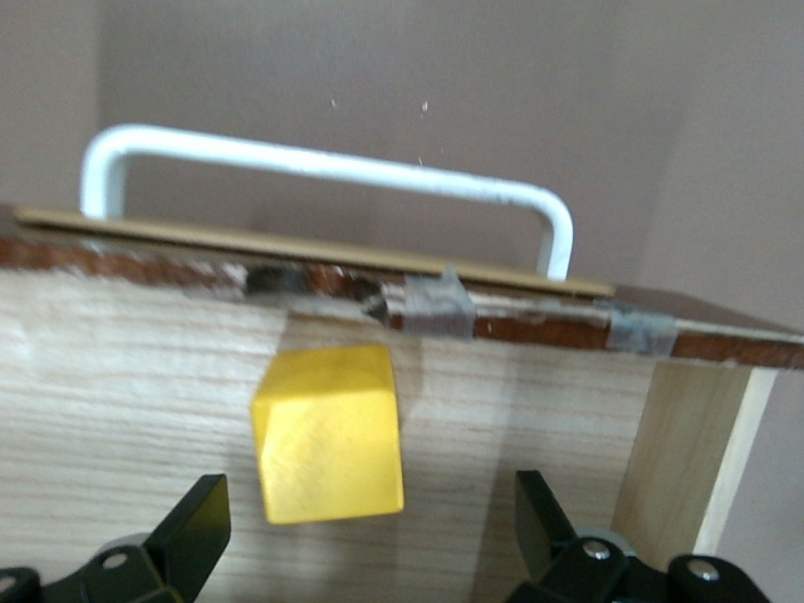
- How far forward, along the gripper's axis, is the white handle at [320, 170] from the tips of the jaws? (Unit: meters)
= 0.006
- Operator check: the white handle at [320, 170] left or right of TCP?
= left
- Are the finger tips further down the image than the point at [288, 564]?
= no
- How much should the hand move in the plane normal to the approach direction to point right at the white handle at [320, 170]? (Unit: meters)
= left by 0.016, up by 0.103
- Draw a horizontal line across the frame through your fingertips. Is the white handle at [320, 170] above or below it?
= above
